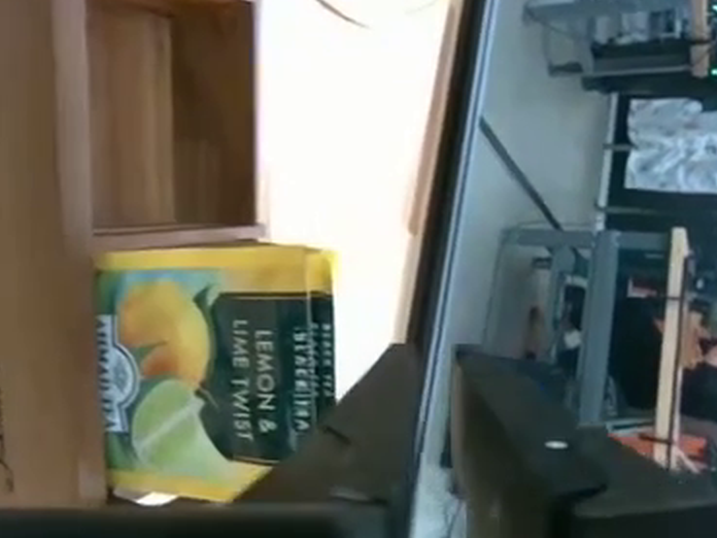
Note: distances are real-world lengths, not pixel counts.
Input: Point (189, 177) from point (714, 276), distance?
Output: approx 2978 millimetres
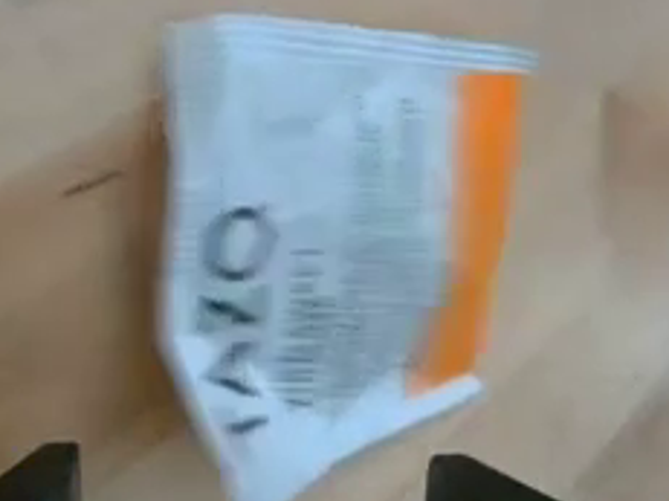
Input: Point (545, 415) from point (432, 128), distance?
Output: approx 91 millimetres
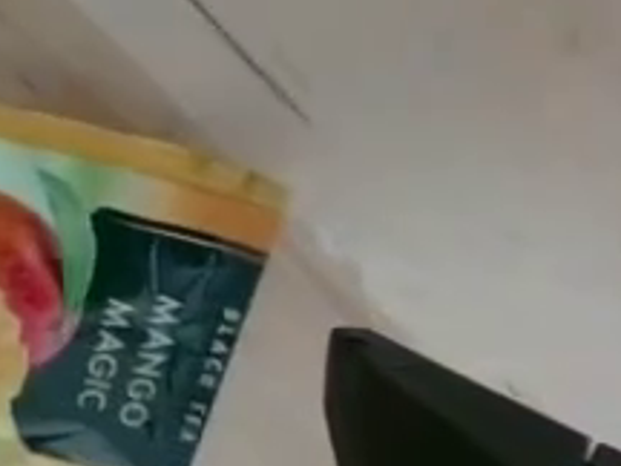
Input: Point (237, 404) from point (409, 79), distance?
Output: approx 56 millimetres
